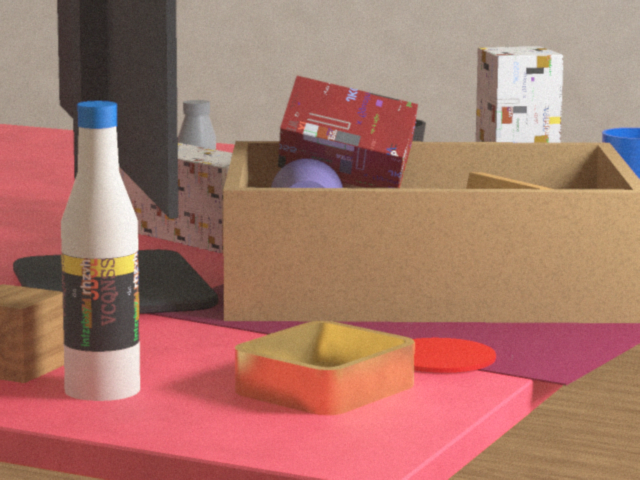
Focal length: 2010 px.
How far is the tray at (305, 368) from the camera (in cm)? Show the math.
True size ≈ 14.4 cm
Edge pixels: (235, 368), (413, 368)
Size in pixels = 413 − 235 = 178 px
Depth = focal length × true size / size in pixels = 2010 × 14.4 / 178 = 162.6 cm
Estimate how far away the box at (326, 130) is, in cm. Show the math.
True size ≈ 12.7 cm
Edge pixels: (282, 120), (409, 150)
Size in pixels = √((409 − 282)² + (150 − 120)²) = 130 px
Depth = focal length × true size / size in pixels = 2010 × 12.7 / 130 = 196.4 cm
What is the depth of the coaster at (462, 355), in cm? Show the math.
True size ≈ 6.8 cm
Edge pixels: (414, 355), (495, 355)
Size in pixels = 495 − 414 = 81 px
Depth = focal length × true size / size in pixels = 2010 × 6.8 / 81 = 168.7 cm
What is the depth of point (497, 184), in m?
1.858
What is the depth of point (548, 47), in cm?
509.3
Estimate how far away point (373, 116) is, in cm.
195.9
